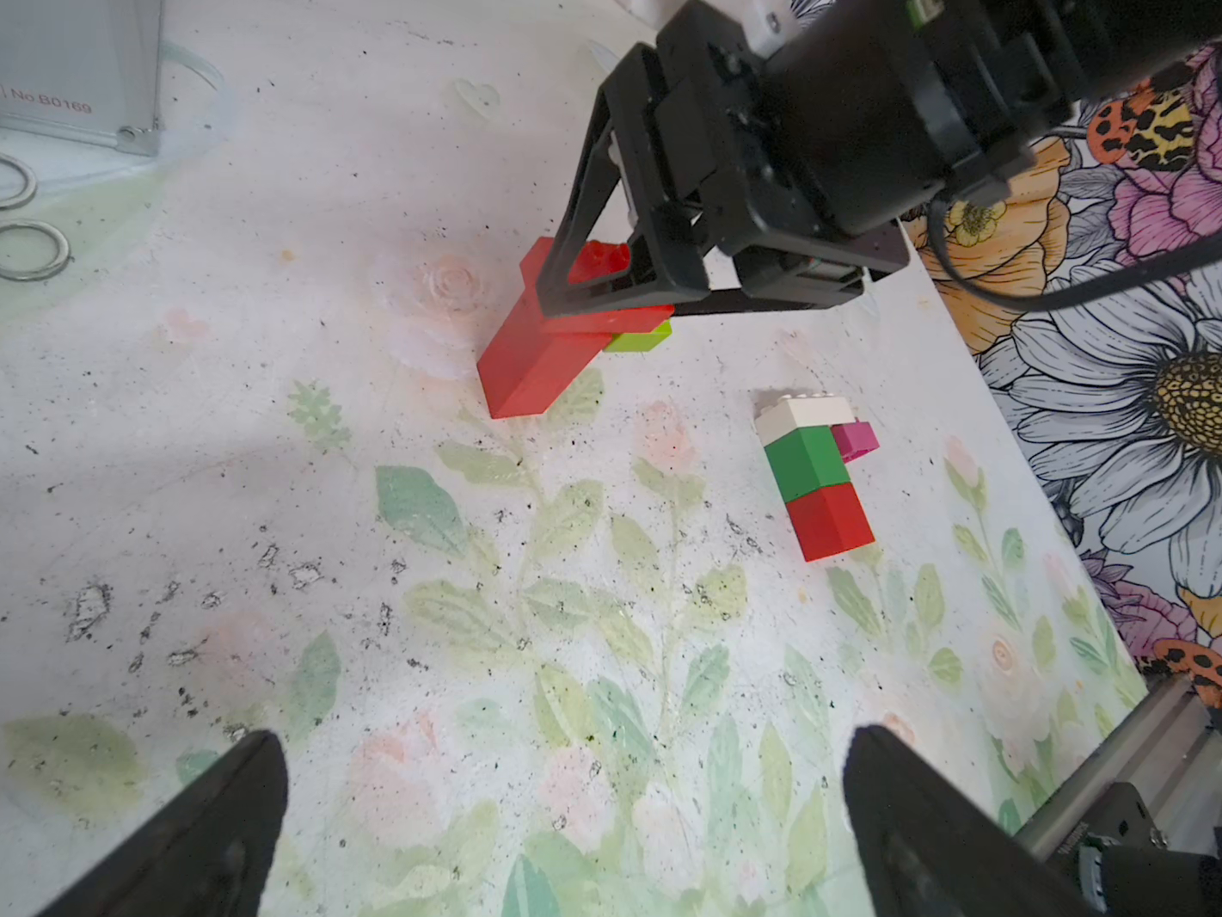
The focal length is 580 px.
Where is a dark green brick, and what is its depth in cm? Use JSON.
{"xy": [807, 459], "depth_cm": 37.5}
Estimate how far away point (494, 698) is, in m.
0.254
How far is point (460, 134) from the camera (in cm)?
38.5
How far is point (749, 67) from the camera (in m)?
0.165
